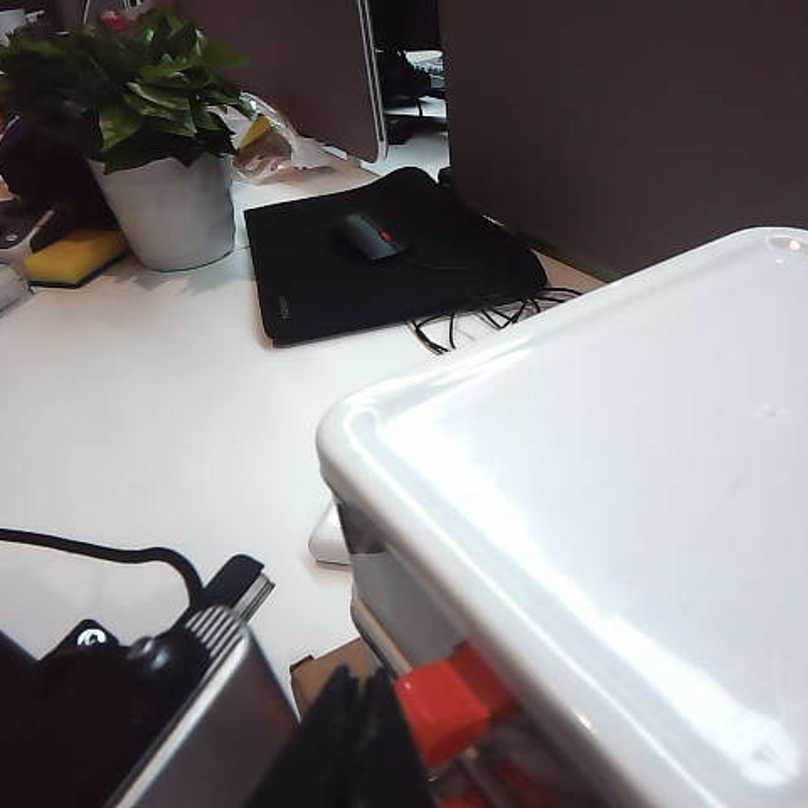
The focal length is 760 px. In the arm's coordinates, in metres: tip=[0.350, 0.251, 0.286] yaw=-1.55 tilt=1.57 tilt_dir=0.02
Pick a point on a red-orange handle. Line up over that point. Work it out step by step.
Red-orange handle: at (451, 707)
Spot straight below the gripper: (375, 778)
Offset right in the image ~ 0.010 m
Offset up in the image ~ 0.026 m
Image right, in the arm's axes = (cos(yaw), sin(yaw)) = (cos(-1.55), sin(-1.55)) = (0.021, -1.000)
Image up, in the arm's axes = (-sin(yaw), cos(yaw)) = (1.000, 0.021)
Move = offset right * image right + offset up * image up = 0.010 * (0.021, -1.000) + 0.026 * (1.000, 0.021) = (0.026, -0.009) m
New position = tip + move = (0.350, 0.251) + (0.026, -0.009) = (0.376, 0.242) m
Distance to move = sqrt(0.026**2 + (-0.009)**2) = 0.028 m
Lined up already (within 0.02 m)? 0.028 >= 0.02, so no
